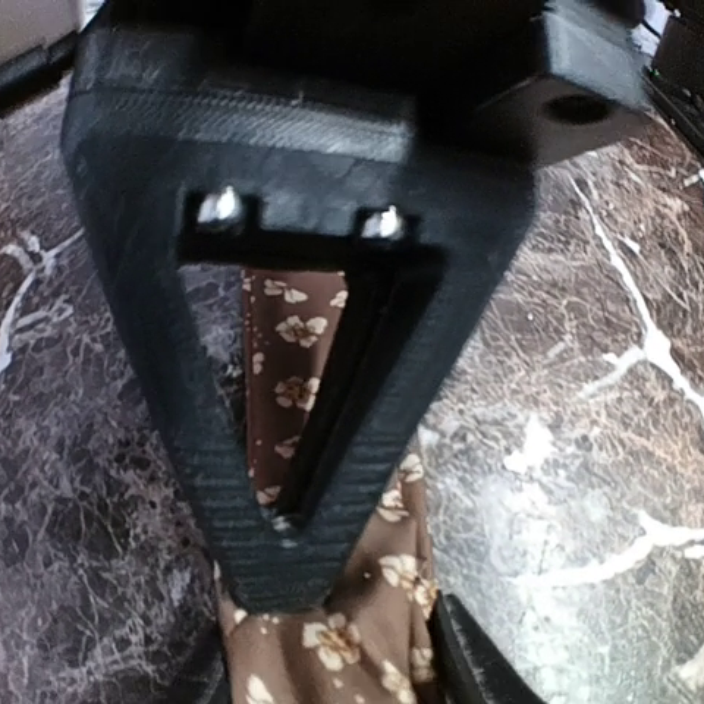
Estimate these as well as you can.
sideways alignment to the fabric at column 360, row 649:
0.002 meters right
